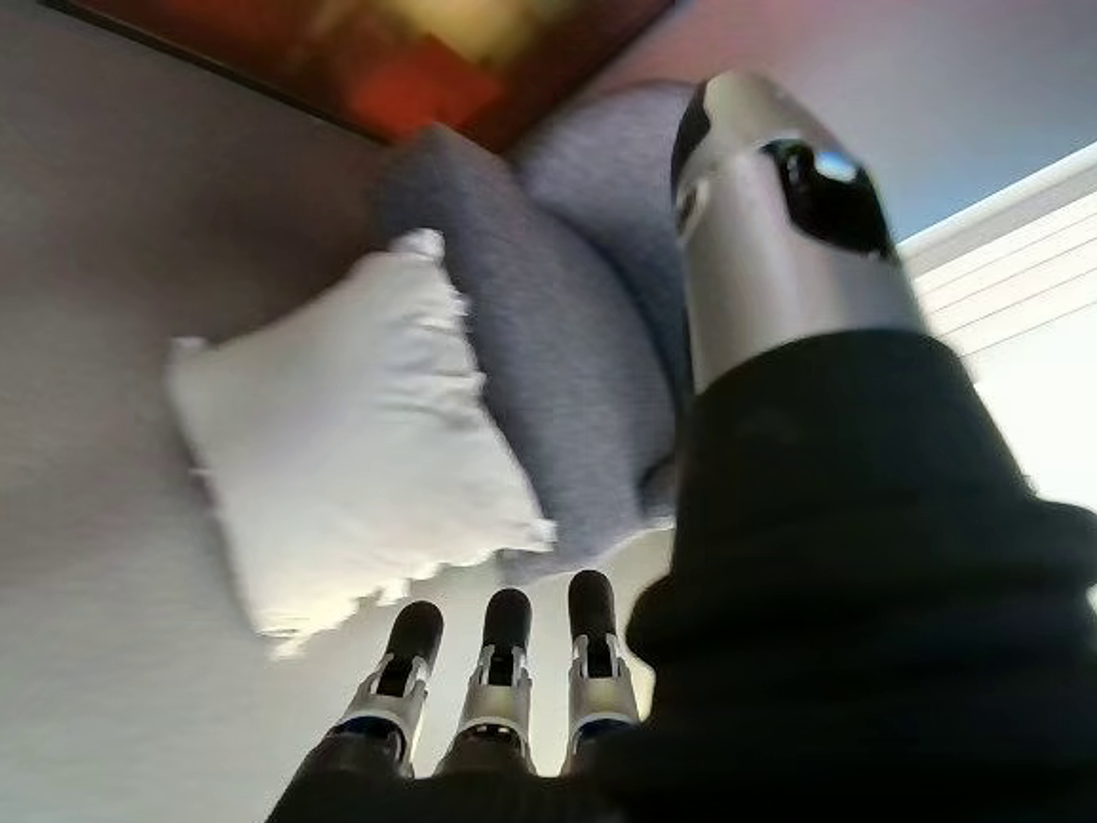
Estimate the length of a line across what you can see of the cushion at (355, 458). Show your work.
Real size ≈ 34.3 cm
Opposite edges: (299, 310), (404, 585)
Size in pixels = √((404 - 299)² + (585 - 310)²) = 294 px
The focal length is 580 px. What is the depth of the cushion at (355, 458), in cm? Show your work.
Distance = focal length · real size / size in pixels = 580 · 34.3 / 294 = 67.7 cm
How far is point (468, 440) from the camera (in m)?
0.612
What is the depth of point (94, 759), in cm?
53.5
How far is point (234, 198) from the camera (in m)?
0.923
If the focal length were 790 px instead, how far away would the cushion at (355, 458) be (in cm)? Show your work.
Distance = focal length · real size / size in pixels = 790 · 34.3 / 294 = 92.2 cm
